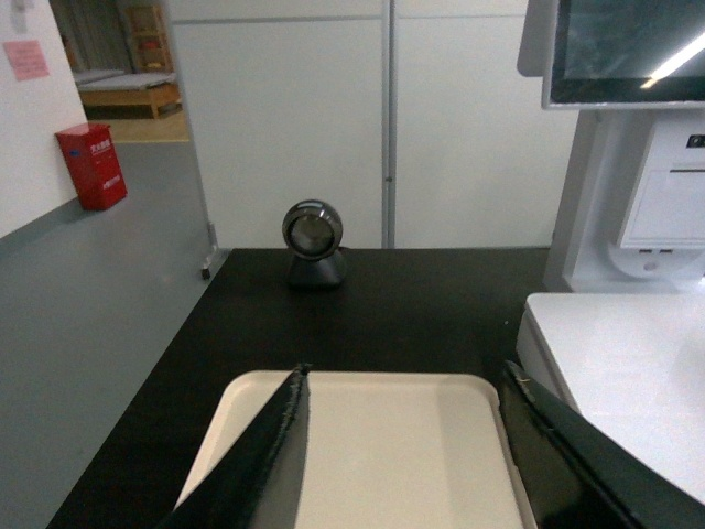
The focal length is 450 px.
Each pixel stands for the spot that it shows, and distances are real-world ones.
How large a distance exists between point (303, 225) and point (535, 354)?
1.196ft

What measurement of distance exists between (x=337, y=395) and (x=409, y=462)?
115mm

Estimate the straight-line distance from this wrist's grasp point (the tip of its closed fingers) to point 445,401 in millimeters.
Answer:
406

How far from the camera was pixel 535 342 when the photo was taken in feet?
1.505

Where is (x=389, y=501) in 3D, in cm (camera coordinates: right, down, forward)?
(2.4, 20.0, 38.4)

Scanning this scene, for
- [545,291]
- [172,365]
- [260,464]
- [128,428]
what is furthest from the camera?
[545,291]

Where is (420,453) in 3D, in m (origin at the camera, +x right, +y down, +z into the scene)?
(0.056, 0.174, 0.426)

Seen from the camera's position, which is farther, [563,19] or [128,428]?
[128,428]

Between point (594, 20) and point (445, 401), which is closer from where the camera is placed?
point (594, 20)

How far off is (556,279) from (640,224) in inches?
5.47

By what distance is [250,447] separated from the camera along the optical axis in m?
0.074

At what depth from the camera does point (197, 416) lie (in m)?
0.477

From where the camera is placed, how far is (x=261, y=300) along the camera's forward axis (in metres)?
0.662

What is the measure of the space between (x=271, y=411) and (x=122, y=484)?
1.393ft

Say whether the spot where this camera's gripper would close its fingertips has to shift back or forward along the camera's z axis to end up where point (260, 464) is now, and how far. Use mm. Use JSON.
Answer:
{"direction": "back", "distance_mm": 26}

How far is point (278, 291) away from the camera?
2.234 ft

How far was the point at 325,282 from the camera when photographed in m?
0.678

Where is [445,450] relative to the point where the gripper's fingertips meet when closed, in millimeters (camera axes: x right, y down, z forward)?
(72, 149, 327)

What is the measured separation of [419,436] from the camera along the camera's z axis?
1.452ft

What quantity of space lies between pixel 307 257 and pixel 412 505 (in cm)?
38.6

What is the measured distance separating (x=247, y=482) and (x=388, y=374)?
449mm

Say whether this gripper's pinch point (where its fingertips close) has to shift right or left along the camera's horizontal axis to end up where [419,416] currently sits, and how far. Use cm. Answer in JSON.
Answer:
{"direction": "right", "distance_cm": 5.1}

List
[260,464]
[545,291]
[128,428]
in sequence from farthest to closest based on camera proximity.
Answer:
1. [545,291]
2. [128,428]
3. [260,464]

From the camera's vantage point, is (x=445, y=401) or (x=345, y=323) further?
(x=345, y=323)

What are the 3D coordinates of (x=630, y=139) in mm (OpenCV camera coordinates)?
(286, -144, 468)

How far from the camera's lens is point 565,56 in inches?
15.93

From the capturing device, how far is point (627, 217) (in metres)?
0.489
